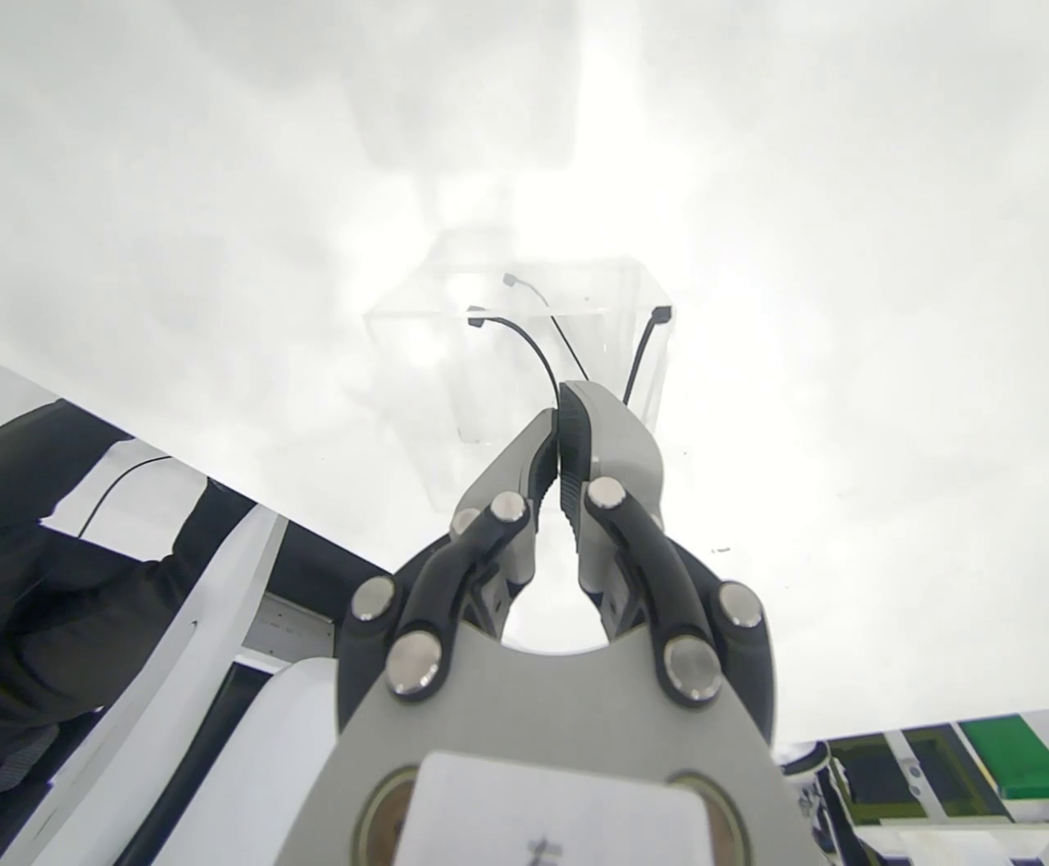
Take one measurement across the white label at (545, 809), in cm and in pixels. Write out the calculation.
Physical size ≈ 3.6 cm
Edges: (409, 809), (705, 809)
Apparent size = 705 - 409 = 296 px
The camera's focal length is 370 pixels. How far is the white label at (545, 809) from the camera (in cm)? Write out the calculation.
Distance = focal length * physical size / apparent size = 370 * 3.6 / 296 = 4.5 cm
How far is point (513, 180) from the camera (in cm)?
12.5
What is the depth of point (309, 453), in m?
0.20
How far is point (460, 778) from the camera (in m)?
0.05
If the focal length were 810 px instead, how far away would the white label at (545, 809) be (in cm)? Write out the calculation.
Distance = focal length * physical size / apparent size = 810 * 3.6 / 296 = 9.9 cm
